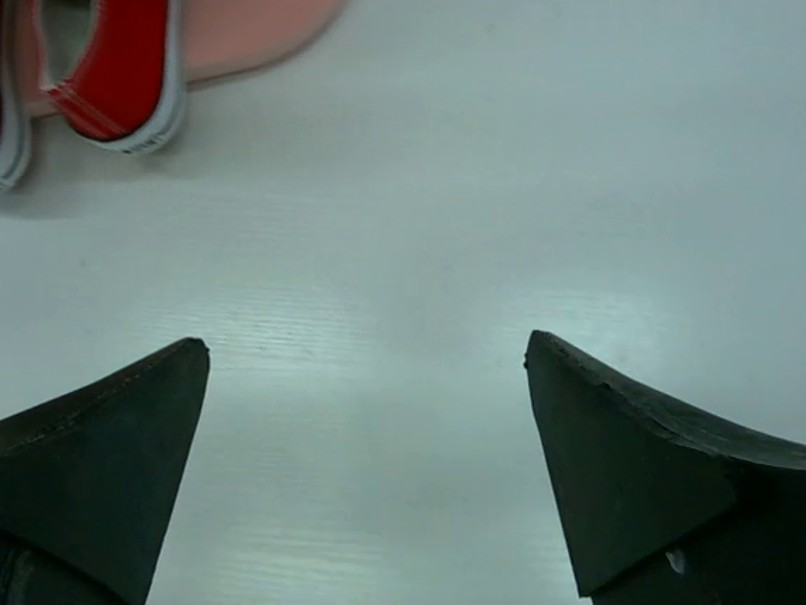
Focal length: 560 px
Q1. left or right to line up w/ the red sneaker near (113, 61)?
A1. left

Q2. Estimate the distance from the camera to the red sneaker near (113, 61). (in cm)
A2. 29 centimeters

